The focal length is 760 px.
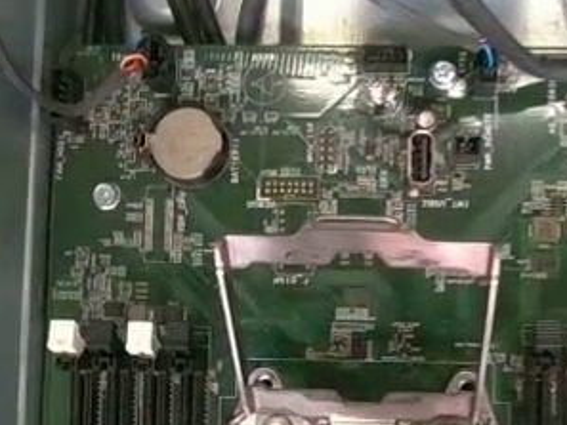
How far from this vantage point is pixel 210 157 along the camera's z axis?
21.5 cm

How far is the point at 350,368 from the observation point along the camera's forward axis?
20.5cm

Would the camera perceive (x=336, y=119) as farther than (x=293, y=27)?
No

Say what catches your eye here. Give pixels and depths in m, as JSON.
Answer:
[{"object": "cpu cover", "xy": [359, 241], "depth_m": 0.208}]

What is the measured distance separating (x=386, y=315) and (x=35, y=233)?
0.100 m

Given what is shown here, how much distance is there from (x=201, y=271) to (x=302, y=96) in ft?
0.187

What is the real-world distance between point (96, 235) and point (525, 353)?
0.124 meters

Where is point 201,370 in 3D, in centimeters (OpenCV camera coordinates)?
(-2.2, 4.4, 21.0)

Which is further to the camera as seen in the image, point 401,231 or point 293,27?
point 293,27

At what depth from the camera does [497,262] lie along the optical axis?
199 millimetres

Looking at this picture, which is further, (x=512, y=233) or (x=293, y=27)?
(x=293, y=27)

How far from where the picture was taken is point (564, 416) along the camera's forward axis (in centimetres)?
19.1

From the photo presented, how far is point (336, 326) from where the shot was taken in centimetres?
20.8

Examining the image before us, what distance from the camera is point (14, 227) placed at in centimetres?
21.3

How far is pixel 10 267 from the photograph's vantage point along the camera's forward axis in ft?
0.688

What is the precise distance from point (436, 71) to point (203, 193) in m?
0.074

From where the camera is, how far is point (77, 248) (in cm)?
22.3

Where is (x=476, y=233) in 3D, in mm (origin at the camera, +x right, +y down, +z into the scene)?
(53, 6, 206)
